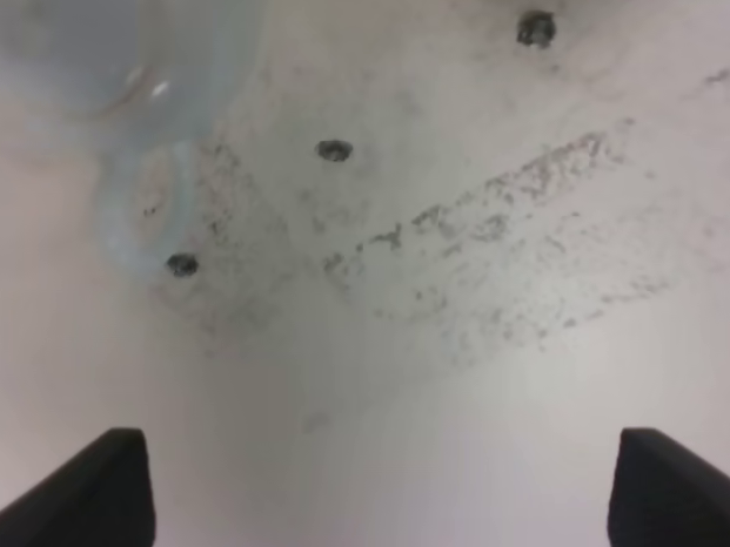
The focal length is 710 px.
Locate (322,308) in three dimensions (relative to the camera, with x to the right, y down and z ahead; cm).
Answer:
(-1.5, 1.2, 25.4)

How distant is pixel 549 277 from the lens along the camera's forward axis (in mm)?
238

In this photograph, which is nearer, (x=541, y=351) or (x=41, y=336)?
(x=541, y=351)

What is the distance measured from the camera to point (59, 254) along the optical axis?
0.259 m

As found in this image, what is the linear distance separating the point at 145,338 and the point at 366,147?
112 mm

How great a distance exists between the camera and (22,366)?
0.280 metres

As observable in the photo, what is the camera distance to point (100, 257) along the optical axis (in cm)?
25.7

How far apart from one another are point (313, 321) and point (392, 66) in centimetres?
9.3

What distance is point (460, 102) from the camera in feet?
0.721

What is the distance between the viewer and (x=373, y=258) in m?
0.244

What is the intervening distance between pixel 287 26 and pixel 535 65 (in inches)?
2.96

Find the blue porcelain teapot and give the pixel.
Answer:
[94, 44]

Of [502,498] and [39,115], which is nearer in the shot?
[39,115]

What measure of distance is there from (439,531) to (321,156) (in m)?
0.157

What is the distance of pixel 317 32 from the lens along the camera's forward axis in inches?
8.55

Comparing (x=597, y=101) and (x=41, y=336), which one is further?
(x=41, y=336)

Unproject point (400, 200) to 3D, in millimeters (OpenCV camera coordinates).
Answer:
(12, -24, 234)

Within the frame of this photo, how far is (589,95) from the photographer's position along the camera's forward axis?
0.702ft
